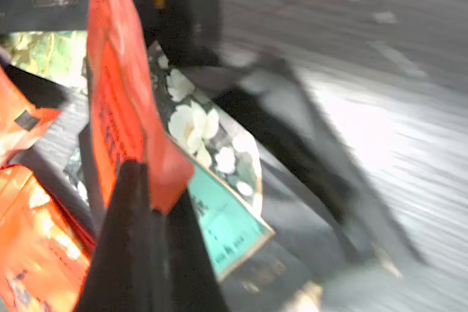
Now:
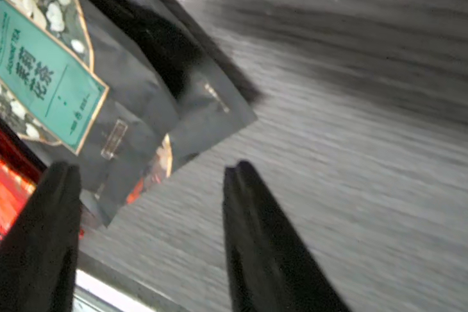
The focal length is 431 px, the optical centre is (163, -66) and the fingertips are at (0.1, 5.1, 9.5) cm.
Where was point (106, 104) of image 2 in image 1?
[267, 244]
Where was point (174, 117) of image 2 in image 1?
[338, 264]
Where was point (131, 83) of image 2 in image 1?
[300, 229]
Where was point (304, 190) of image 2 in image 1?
out of view
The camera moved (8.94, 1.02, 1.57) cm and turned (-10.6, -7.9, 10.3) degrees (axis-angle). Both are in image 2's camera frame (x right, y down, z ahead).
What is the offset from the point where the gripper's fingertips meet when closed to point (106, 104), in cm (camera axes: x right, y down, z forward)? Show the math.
Same point in image 1: (267, 244)
Lens distortion: small
Corrected for the turn = (267, 244) rotated by (10.6, 7.9, -10.3) degrees = (363, 122)
Parallax in x = 363 - 106 = 257 px
Pixels from centre = 363 - 163 = 200 px
Depth = (focal length × move right - pixels from centre × move ahead) / parallax = (431 × 8.94 - 200 × 1.57) / 257 = (3853.14 - 314) / 257 = 3539.14 / 257 = 13.8 cm
Right of the camera ≈ -1.8 cm
Down from the camera ≈ 5.1 cm
Offset = (right, down, depth) - fingertips = (-1.8, 5.1, 13.8) - (0.1, 5.1, 9.5) = (-1.9, 0.0, 4.3) cm
Would closing now pinch that exact spot? no
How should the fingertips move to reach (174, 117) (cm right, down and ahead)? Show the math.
Same point in image 1: (338, 264)
Lens distortion: small
Corrected for the turn = (338, 264) rotated by (10.6, 7.9, -10.3) degrees = (436, 132)
Parallax in x = 436 - 174 = 262 px
Pixels from centre = 436 - 163 = 273 px
Depth = (focal length × move right - pixels from centre × move ahead) / parallax = (431 × 8.94 - 273 × 1.57) / 262 = (3853.14 - 428.61) / 262 = 3424.53 / 262 = 13.1 cm
Right of the camera ≈ 0.3 cm
Down from the camera ≈ 5.2 cm
Offset = (right, down, depth) - fingertips = (0.3, 5.2, 13.1) - (0.1, 5.1, 9.5) = (0.2, 0.1, 3.6) cm
Would closing now pinch that exact spot? no
